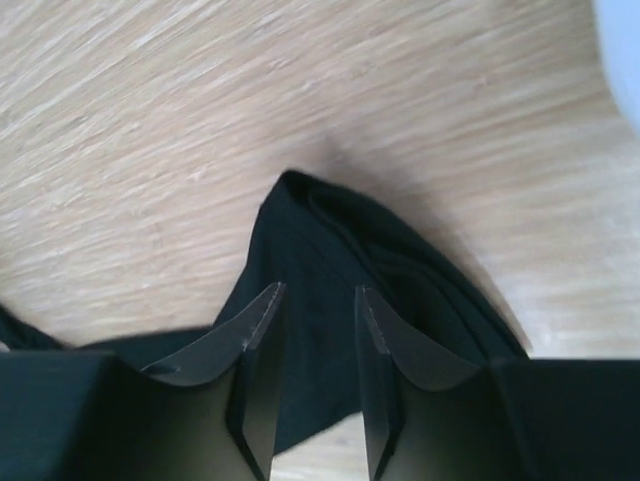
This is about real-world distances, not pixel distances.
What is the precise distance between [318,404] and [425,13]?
0.220m

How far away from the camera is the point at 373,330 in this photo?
9.9 centimetres

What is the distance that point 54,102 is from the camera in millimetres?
321

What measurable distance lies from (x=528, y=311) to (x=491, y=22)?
0.132 meters

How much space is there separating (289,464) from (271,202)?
7.60 inches

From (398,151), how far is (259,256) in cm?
9.8

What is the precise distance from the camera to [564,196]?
18.3 cm

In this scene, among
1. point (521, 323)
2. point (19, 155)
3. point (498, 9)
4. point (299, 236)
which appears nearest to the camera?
point (498, 9)

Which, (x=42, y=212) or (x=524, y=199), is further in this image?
(x=42, y=212)

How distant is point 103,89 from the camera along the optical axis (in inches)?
11.56

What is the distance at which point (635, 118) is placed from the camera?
8.3cm

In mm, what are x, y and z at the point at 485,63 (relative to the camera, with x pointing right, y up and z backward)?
(72, 77, -184)

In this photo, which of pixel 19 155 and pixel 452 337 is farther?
pixel 19 155

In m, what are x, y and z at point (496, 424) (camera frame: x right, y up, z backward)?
(0.015, -0.015, -0.035)

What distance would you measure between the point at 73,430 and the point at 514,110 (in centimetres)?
19.7

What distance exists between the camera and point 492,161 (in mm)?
192

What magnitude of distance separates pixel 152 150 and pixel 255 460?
0.809ft

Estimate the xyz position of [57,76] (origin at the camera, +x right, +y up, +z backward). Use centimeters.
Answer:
(-19.3, 12.0, -31.2)

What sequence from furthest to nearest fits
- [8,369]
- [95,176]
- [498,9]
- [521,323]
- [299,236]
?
[95,176], [299,236], [521,323], [498,9], [8,369]

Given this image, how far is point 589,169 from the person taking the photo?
17.6cm

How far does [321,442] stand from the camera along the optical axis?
0.282 meters

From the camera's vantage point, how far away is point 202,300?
0.301m

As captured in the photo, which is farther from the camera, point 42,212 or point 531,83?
point 42,212
